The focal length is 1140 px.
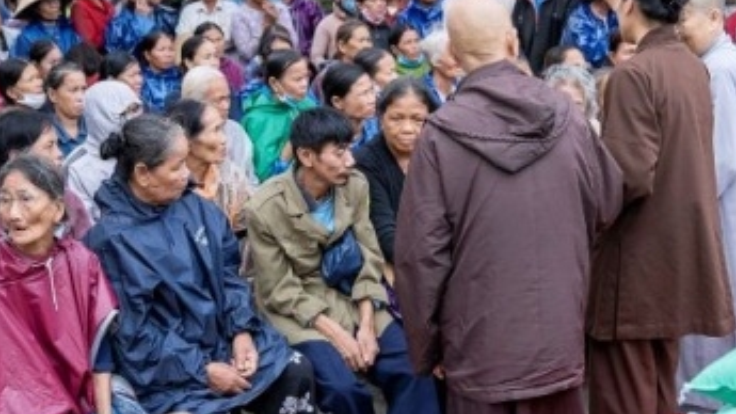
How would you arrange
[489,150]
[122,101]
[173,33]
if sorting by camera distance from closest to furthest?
[489,150] → [122,101] → [173,33]

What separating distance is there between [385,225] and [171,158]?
3.10ft

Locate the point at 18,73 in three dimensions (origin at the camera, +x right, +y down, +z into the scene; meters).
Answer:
(-1.47, -0.57, 4.85)

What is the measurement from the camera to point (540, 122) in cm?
287

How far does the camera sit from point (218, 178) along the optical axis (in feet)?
13.9

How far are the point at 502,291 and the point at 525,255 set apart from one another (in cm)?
11

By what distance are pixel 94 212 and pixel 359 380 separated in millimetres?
1208

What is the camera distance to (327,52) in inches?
267

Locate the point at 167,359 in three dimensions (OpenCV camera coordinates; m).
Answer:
(-0.57, 0.43, 3.31)

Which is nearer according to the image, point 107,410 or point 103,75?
point 107,410

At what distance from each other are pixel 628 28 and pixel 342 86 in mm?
1382

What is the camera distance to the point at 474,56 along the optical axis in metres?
2.97

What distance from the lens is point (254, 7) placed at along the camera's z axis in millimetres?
7243

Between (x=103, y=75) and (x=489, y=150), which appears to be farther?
(x=103, y=75)

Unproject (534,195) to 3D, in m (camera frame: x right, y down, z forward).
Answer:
(0.42, -0.03, 2.86)

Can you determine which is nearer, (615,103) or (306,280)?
(615,103)

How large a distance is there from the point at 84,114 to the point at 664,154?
248 cm

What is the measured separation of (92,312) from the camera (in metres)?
3.17

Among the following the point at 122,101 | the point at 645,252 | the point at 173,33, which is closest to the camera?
the point at 645,252

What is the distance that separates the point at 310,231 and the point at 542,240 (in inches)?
42.4

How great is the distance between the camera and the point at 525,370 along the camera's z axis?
290 cm

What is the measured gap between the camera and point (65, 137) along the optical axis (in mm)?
4758

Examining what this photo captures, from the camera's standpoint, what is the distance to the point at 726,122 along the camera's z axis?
3665mm
